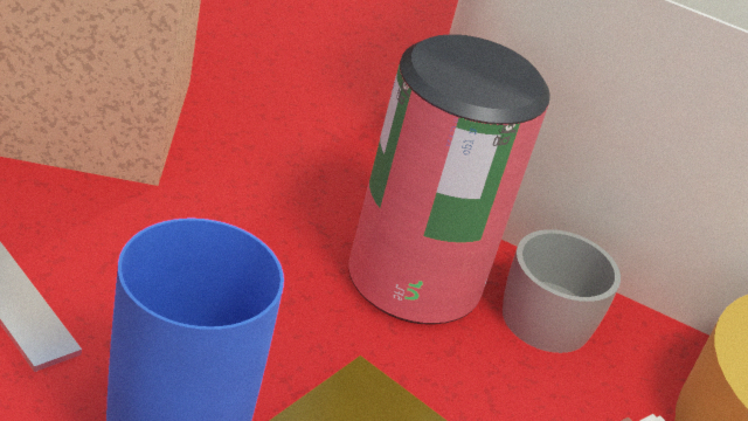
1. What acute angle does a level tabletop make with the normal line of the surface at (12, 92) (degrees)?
0
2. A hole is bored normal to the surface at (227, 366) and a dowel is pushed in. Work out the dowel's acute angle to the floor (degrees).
0
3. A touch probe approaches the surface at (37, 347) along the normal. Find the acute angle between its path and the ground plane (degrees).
90
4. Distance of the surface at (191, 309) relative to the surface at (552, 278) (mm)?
202
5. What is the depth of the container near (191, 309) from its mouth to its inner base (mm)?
86
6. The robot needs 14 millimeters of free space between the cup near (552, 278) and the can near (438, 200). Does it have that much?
No
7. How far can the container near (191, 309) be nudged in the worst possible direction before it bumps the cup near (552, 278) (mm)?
144
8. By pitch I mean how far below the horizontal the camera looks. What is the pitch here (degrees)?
37
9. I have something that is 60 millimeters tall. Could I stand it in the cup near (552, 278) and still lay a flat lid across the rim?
No
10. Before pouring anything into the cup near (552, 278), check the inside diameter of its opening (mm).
45
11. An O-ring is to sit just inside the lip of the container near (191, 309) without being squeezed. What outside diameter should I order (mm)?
55
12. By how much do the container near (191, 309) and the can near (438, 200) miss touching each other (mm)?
95
